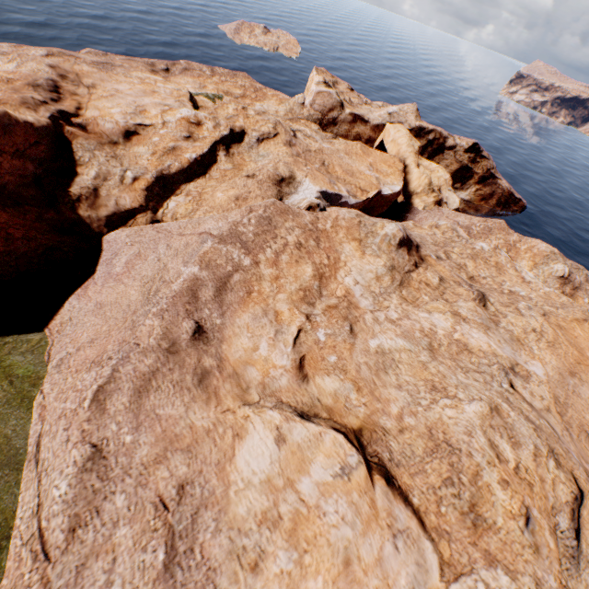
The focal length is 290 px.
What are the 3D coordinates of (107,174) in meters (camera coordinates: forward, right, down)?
(25.28, -16.08, -10.31)

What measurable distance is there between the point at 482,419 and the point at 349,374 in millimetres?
7334

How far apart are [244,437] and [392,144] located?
51.9m

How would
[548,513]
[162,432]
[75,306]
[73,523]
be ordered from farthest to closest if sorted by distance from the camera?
[75,306], [548,513], [162,432], [73,523]

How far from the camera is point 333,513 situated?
40.3 feet

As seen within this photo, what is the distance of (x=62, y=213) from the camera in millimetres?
20922

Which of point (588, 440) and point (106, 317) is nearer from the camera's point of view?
point (106, 317)

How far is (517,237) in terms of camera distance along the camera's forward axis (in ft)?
131

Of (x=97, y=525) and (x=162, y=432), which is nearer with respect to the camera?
(x=97, y=525)

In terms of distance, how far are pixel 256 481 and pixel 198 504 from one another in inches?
91.2

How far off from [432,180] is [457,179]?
1805 cm

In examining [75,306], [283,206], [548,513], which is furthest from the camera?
[283,206]

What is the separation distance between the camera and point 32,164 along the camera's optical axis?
21.4 metres

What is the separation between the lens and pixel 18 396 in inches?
527

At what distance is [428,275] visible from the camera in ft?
86.2

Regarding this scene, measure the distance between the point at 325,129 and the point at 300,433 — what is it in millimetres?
54372

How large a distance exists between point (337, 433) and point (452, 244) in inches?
1067

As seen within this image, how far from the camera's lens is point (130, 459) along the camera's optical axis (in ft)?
38.7

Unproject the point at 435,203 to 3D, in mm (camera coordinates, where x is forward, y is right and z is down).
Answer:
(45062, 21616, -13871)

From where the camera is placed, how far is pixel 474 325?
22.4m

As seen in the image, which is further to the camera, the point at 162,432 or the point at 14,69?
the point at 14,69

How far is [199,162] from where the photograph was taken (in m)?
30.0

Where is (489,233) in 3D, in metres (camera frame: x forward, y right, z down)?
(40.00, 26.44, -8.31)
